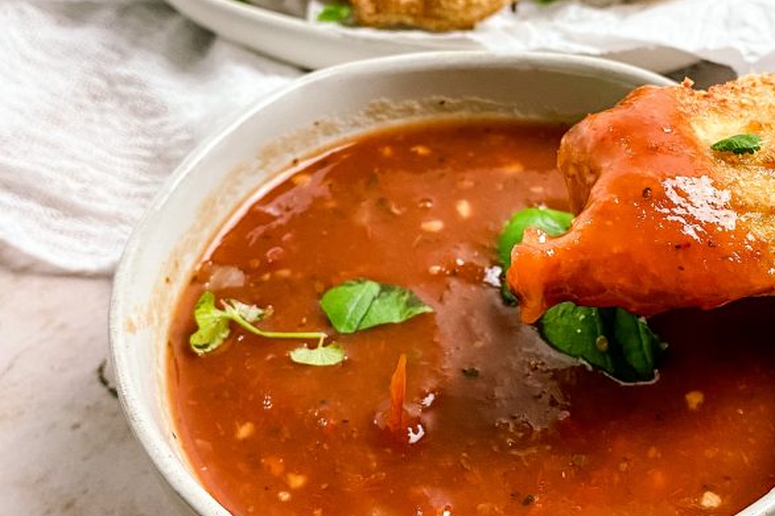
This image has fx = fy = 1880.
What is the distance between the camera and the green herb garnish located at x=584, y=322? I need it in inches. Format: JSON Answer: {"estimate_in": 13.3}
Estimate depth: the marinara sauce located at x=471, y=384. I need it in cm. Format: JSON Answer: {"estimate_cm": 33.5}
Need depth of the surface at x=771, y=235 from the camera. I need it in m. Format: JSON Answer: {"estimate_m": 0.316}
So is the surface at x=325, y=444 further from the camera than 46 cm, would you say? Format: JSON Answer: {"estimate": false}
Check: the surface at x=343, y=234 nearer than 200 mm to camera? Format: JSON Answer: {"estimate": false}
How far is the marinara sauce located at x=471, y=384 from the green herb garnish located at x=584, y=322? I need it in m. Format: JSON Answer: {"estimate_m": 0.023}
